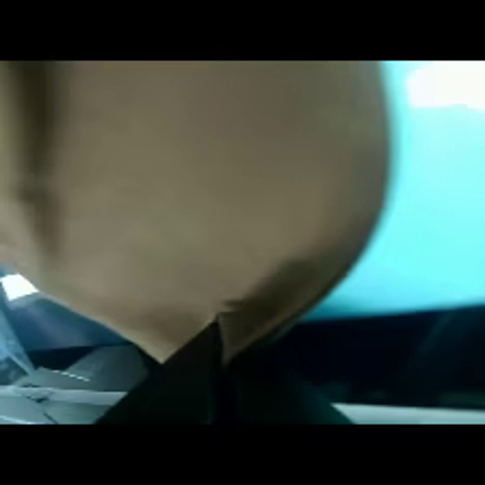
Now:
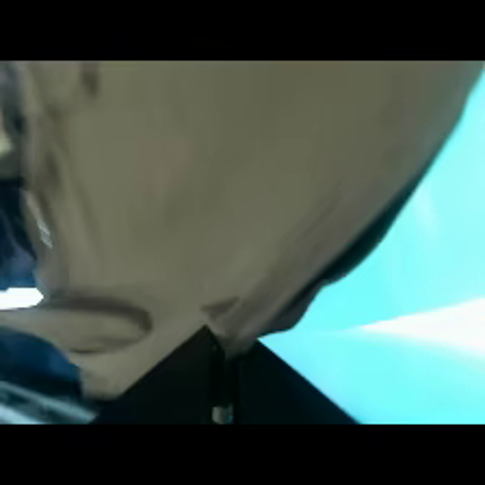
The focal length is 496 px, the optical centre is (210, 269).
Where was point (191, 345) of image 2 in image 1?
on the gripper
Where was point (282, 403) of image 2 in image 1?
on the gripper
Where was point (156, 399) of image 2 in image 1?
on the gripper
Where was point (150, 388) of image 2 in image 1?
on the gripper
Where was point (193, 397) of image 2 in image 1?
on the gripper
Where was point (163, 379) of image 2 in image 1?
on the gripper
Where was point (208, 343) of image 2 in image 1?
on the gripper
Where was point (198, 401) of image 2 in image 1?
on the gripper
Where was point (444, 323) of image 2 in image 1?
out of view
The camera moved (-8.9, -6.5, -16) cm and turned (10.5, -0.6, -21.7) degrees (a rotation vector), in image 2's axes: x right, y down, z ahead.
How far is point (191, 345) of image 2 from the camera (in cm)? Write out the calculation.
In image 1: it moves with the camera, so can't triangulate
Depth ≈ 14.3 cm
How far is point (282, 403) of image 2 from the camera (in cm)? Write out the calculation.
In image 1: it moves with the camera, so can't triangulate
Depth ≈ 10.7 cm
